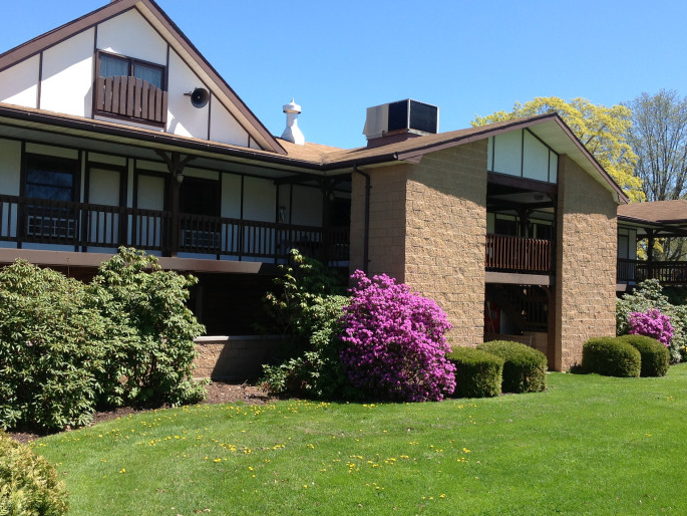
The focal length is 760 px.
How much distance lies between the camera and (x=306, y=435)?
11.4m

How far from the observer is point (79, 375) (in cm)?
1199

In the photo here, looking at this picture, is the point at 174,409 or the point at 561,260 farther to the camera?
the point at 561,260

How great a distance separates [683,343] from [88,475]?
21779mm

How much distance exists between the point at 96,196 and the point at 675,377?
1584 centimetres

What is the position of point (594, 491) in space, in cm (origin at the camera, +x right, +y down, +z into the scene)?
(303, 282, 917)

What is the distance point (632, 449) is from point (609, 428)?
1455 mm

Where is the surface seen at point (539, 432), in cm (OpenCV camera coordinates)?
(315, 280, 1222)

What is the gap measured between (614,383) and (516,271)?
5.32 metres

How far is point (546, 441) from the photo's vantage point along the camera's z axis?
11572mm

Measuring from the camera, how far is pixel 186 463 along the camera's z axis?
965 centimetres

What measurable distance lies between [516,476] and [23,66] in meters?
13.2

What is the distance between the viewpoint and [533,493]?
29.5ft

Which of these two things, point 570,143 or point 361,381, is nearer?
point 361,381

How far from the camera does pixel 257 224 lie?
1878 cm

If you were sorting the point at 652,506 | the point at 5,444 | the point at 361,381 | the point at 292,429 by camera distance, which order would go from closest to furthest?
the point at 5,444 → the point at 652,506 → the point at 292,429 → the point at 361,381

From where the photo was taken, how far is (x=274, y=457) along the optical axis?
33.0 feet

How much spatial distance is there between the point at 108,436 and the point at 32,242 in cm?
630

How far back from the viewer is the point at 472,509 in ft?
27.3

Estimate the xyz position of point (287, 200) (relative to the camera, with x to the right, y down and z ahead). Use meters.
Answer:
(-1.57, -1.62, 21.23)

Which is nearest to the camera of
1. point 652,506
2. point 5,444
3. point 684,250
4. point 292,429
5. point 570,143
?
point 5,444

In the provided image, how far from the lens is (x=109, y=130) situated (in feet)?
50.6

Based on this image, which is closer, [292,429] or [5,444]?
[5,444]
